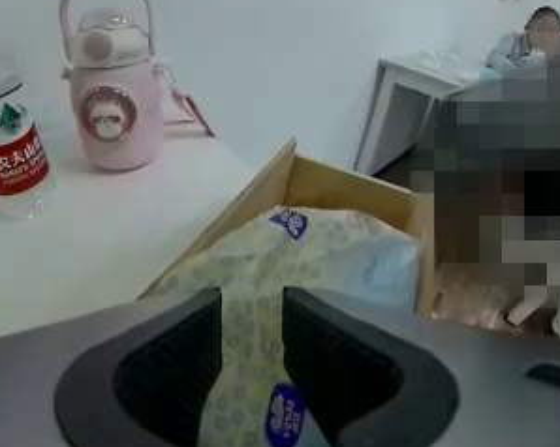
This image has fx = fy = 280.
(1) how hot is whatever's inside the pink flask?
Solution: i can't tell the temperature of what's inside from a photo.
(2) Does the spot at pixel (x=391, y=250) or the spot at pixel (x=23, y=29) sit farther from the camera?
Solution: the spot at pixel (x=23, y=29)
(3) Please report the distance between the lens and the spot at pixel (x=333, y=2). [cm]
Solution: 57.9cm
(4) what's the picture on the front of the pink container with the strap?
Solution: it has a cute cartoon animal face in a round badge.
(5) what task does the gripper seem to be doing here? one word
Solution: grasping
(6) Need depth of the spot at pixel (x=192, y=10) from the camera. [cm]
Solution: 37.7cm
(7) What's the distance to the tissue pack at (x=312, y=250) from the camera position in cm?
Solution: 13.8cm
